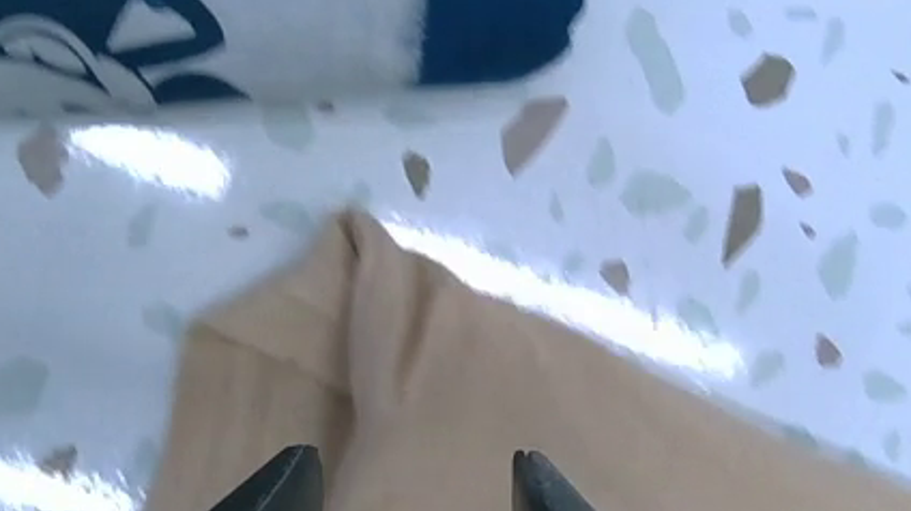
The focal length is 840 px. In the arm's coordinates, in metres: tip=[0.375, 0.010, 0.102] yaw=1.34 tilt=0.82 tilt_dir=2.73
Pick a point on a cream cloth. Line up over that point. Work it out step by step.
Cream cloth: at (364, 355)
Going straight down, the gripper lands at: (364, 401)
Error right in the image ≈ 0.000 m
Error up in the image ≈ 0.013 m
Image right, in the arm's axes = (cos(yaw), sin(yaw)) = (cos(1.34), sin(1.34)) = (0.229, 0.973)
Image up, in the arm's axes = (-sin(yaw), cos(yaw)) = (-0.973, 0.229)
Move = error right × image right + error up × image up = 0.000 × (0.229, 0.973) + 0.013 × (-0.973, 0.229) = (-0.013, 0.003) m
Target = tip + move = (0.375, 0.010) + (-0.013, 0.003) = (0.362, 0.013) m
Distance to move = √((-0.013)² + 0.003²) = 0.013 m
Lined up already (within 0.02 m)? 0.013 < 0.02, so yes
